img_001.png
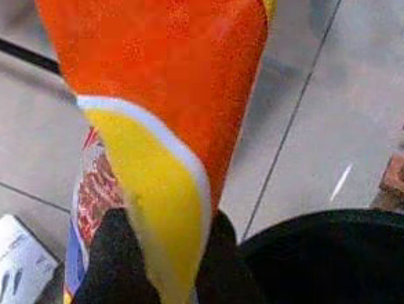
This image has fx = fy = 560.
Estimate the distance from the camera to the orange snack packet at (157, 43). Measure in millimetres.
77
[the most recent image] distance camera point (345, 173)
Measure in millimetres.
696
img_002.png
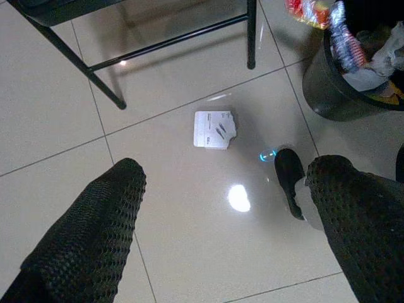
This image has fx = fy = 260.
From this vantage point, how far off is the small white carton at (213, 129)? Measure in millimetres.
685
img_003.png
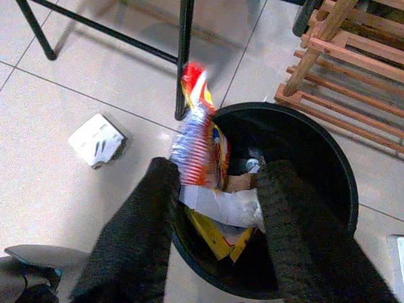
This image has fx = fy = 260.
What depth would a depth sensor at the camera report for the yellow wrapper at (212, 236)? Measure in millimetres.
420
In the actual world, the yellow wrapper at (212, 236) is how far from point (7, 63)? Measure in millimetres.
721
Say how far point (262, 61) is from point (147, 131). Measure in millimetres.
347
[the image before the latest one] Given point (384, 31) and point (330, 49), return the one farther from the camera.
point (384, 31)
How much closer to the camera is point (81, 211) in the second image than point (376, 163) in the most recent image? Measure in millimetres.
521
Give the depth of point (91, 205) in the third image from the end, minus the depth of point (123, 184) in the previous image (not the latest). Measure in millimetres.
32
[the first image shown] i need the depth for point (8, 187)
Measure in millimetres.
685
